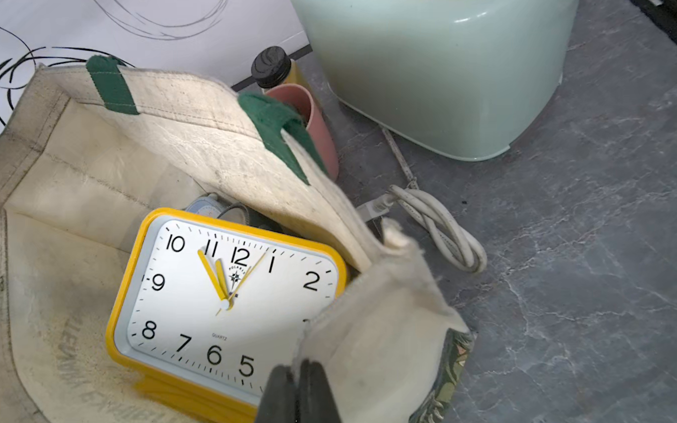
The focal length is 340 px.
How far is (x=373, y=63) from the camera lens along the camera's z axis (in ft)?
0.923

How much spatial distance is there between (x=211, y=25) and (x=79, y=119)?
0.878 ft

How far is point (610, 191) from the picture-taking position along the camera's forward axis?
0.295 m

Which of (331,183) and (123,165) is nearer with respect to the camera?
(331,183)

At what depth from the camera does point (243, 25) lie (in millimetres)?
467

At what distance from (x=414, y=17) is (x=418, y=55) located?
0.085 feet

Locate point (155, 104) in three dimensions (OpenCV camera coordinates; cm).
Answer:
(-12.2, -6.6, 20.5)

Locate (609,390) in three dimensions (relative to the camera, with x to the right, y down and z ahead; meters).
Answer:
(0.176, 0.109, 0.256)

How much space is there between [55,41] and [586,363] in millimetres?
690

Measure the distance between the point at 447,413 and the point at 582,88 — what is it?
28.8 cm

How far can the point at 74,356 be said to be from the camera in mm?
211

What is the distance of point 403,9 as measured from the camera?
218 millimetres

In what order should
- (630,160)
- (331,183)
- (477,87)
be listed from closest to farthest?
(331,183), (477,87), (630,160)

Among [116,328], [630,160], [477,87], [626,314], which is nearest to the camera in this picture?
[116,328]

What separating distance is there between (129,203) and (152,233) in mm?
133

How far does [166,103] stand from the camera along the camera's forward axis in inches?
7.79

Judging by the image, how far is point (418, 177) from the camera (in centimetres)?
35.0

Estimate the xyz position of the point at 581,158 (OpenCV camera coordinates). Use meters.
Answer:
(0.201, -0.043, 0.310)

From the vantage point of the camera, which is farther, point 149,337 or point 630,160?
point 630,160

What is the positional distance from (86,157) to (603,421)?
43.7 cm

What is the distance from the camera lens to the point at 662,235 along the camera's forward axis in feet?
0.903

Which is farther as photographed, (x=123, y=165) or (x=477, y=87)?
(x=123, y=165)

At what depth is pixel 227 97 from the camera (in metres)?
0.164
